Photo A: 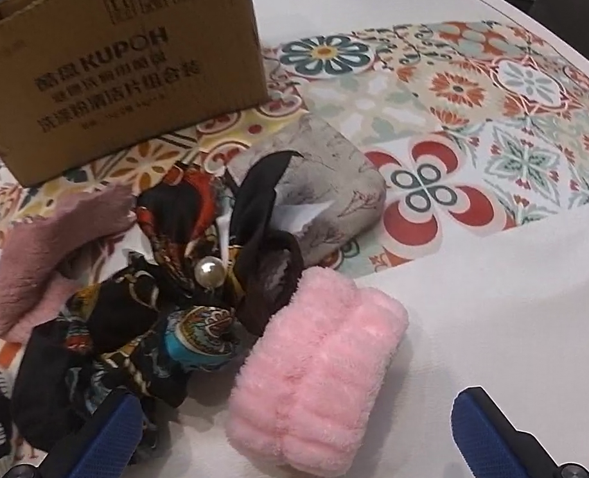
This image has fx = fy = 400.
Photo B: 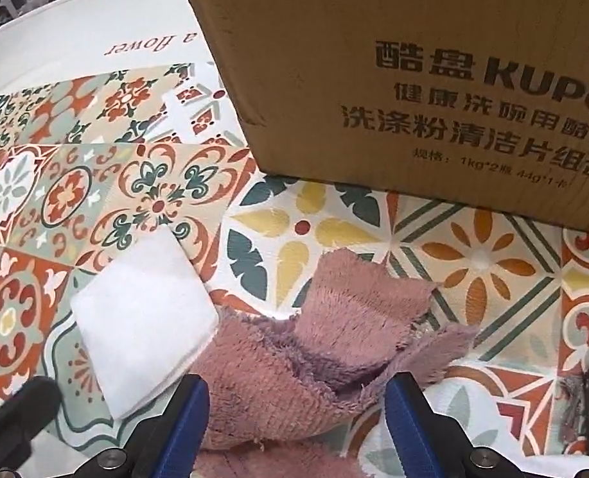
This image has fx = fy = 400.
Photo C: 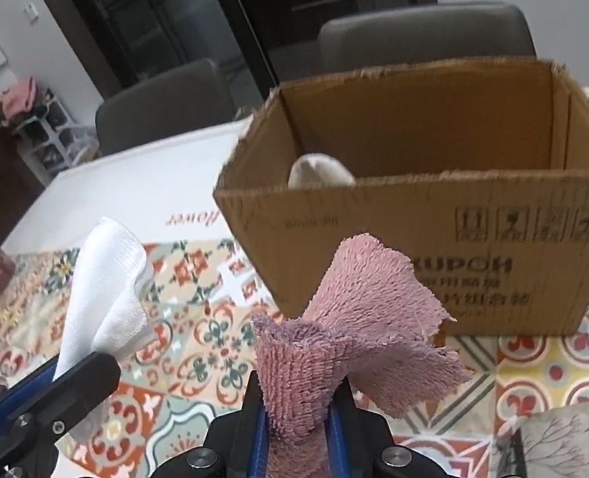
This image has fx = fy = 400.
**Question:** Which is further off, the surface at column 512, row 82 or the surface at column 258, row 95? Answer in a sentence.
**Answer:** The surface at column 258, row 95 is further.

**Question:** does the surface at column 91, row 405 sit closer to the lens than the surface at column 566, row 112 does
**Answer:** yep

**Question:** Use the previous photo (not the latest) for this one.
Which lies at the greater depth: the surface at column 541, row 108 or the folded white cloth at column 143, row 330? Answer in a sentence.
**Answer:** The folded white cloth at column 143, row 330 sits farther back.

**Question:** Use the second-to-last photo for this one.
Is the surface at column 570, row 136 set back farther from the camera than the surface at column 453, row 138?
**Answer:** nope

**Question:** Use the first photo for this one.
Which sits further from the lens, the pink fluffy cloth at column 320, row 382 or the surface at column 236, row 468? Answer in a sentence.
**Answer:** The surface at column 236, row 468 is further away.

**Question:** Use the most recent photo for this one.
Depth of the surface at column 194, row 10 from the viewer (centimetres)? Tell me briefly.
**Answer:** Roughly 144.3 centimetres.

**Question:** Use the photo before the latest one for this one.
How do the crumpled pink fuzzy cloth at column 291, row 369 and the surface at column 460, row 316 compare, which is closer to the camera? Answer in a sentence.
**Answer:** The crumpled pink fuzzy cloth at column 291, row 369 is nearer the lens.

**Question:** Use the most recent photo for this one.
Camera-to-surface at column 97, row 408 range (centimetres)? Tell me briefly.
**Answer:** 13.8 centimetres.

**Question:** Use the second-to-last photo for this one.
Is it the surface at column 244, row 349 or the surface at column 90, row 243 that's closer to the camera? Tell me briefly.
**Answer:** Looks like the surface at column 244, row 349.

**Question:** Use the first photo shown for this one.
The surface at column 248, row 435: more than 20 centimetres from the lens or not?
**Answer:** nope

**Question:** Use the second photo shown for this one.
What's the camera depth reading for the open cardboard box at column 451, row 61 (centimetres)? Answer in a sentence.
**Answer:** Its depth is about 11.6 centimetres.

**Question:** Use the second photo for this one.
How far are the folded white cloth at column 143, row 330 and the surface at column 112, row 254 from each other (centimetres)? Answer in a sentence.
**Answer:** They're about 6.1 centimetres apart.

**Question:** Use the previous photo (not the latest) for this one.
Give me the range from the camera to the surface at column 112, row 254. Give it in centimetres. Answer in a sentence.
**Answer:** The camera is 21.9 centimetres from the surface at column 112, row 254.

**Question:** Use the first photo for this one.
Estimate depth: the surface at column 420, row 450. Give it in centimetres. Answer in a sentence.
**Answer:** It's roughly 15.9 centimetres from the lens.

